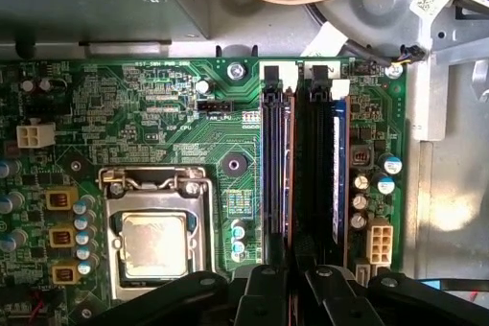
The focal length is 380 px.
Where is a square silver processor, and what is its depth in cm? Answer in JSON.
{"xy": [153, 235], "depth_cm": 17.9}
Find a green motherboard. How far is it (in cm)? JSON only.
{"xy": [108, 177], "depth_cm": 17.5}
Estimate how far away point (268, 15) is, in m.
0.179
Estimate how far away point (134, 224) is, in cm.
17.7
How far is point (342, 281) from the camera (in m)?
0.115
